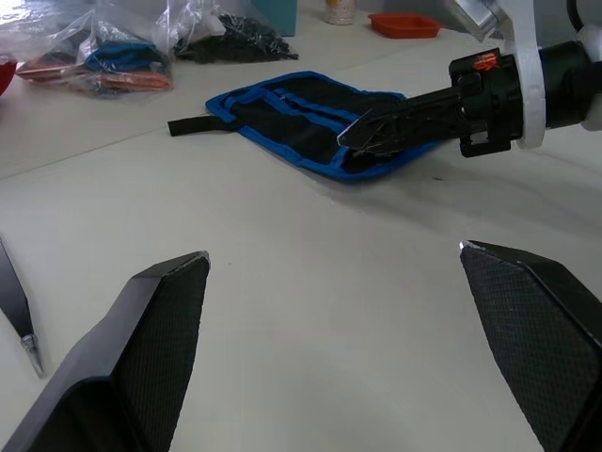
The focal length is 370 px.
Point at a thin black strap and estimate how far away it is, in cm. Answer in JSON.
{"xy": [198, 124], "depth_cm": 32.1}
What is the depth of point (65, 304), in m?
0.174
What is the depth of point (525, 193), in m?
0.274
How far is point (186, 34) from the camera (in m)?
0.449
